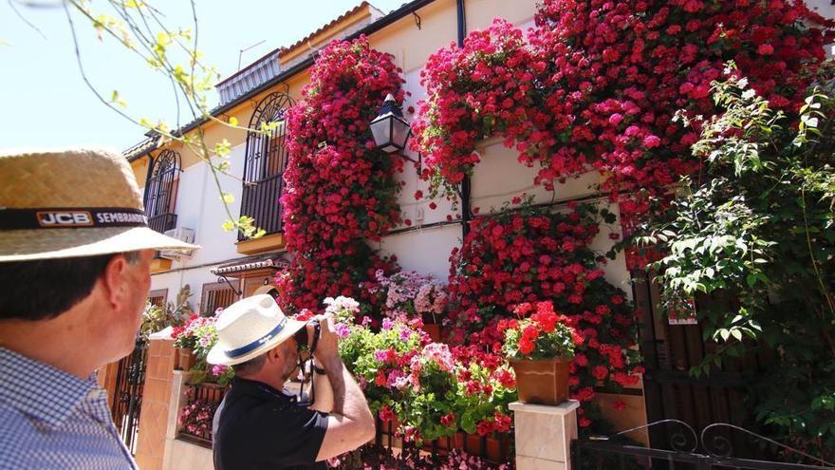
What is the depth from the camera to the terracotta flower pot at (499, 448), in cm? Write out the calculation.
Opposite edges: (484, 450), (510, 450)
Actual size across the view ≈ 18.3 cm
Size in pixels = 510 - 484 = 26 px
Focal length ≈ 440 px
Depth = focal length × actual size / size in pixels = 440 × 18.3 / 26 = 309.7 cm
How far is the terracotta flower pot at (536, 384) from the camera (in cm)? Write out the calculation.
Opposite edges: (509, 362), (571, 362)
Actual size across the view ≈ 38.0 cm
Size in pixels = 571 - 509 = 62 px
Depth = focal length × actual size / size in pixels = 440 × 38.0 / 62 = 269.7 cm
